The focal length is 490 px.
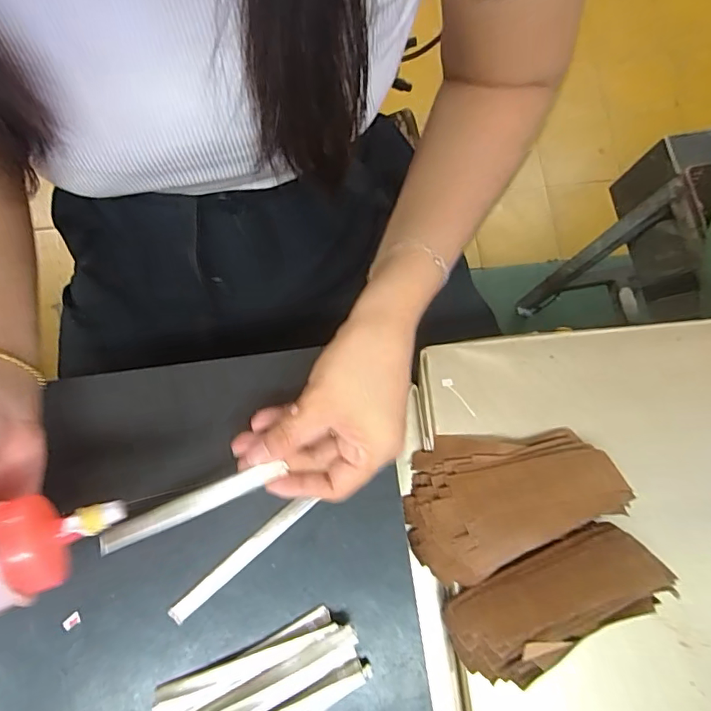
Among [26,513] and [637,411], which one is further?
[637,411]

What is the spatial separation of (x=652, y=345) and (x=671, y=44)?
5.794 ft

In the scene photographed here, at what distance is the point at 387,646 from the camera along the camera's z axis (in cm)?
30.5

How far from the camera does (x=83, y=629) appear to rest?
0.934 feet

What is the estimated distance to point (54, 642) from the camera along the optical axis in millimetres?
280

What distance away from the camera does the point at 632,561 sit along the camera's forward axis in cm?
31.4

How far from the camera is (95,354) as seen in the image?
47.2 centimetres

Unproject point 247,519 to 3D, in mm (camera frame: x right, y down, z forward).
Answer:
(-74, 111, 311)

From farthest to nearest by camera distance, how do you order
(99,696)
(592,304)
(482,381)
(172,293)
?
1. (592,304)
2. (172,293)
3. (482,381)
4. (99,696)

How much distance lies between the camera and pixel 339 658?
0.939 ft

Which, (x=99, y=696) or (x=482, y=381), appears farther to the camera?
(x=482, y=381)

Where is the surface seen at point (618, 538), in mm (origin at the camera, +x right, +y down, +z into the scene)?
(171, 123, 327)

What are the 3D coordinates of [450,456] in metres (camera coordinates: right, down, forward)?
(0.066, 0.075, 0.350)

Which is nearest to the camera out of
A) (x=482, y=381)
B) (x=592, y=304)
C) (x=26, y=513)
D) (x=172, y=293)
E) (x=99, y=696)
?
(x=26, y=513)

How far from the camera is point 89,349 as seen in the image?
47.5cm

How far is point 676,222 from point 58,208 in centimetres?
79.2

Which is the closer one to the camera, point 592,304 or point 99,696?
point 99,696

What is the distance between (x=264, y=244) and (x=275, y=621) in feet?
0.938

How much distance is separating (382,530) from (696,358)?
29.0 centimetres

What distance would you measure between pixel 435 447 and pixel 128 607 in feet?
0.775

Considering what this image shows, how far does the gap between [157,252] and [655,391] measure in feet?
1.378

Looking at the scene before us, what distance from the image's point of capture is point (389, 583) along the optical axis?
12.33 inches

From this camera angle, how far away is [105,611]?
28.9cm
